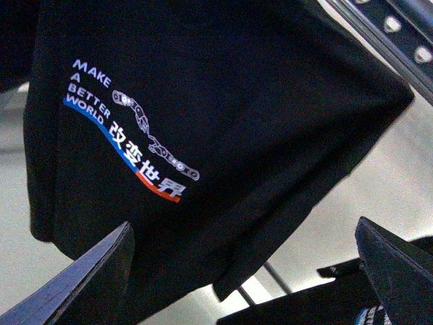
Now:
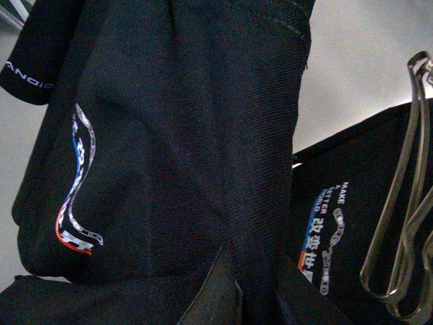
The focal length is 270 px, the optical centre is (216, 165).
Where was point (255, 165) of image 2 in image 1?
moved
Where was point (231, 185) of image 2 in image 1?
moved
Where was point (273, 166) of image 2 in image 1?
moved
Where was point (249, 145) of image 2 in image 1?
moved
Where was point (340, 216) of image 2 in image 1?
out of view
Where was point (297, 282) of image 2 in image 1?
on the gripper
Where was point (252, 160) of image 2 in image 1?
moved
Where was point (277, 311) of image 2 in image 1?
on the gripper
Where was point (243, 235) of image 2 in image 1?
on the gripper
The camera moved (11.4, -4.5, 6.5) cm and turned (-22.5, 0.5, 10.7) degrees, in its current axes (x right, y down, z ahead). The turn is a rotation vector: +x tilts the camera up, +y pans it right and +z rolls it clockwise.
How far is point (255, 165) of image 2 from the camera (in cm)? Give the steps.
Same point in image 1: it moved, so can't triangulate
Estimated depth: about 7.3 cm
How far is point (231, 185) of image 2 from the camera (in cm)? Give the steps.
Same point in image 1: it moved, so can't triangulate
Estimated depth: about 7.6 cm
